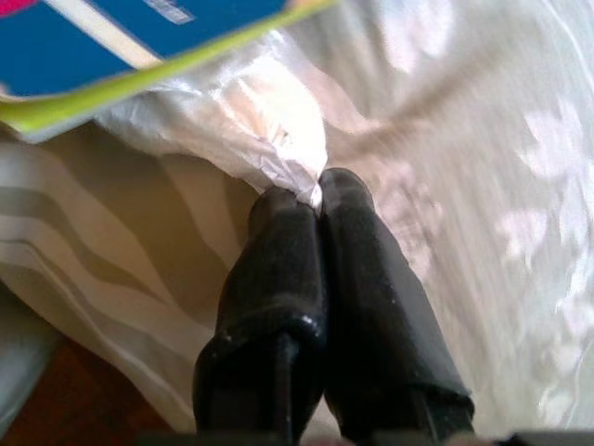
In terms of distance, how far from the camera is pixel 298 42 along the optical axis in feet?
0.348

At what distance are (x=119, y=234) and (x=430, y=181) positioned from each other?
9.1cm

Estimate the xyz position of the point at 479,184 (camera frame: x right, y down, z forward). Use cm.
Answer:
(5.8, -1.1, 11.8)

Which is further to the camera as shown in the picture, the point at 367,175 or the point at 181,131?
the point at 367,175

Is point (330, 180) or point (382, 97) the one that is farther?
point (382, 97)

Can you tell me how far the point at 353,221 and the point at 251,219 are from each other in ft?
0.076

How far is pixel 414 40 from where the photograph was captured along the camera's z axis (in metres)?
0.114

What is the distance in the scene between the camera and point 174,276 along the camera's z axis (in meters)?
0.103

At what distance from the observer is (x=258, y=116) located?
0.282 ft

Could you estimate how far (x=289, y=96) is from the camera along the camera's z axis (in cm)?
9.6

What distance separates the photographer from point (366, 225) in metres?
0.068

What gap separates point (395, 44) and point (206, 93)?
0.064m

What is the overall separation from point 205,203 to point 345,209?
42mm

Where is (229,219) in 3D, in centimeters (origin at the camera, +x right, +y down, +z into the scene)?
(-1.8, 0.0, 9.9)

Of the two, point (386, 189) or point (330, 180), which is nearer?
point (330, 180)

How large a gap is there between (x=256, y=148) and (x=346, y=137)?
4.1cm

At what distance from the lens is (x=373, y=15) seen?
0.110 meters

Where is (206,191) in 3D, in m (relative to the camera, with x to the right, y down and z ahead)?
(-0.023, -0.007, 0.098)

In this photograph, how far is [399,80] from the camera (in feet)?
0.379

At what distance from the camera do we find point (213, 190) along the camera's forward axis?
98mm

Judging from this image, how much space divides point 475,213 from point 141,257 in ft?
0.331
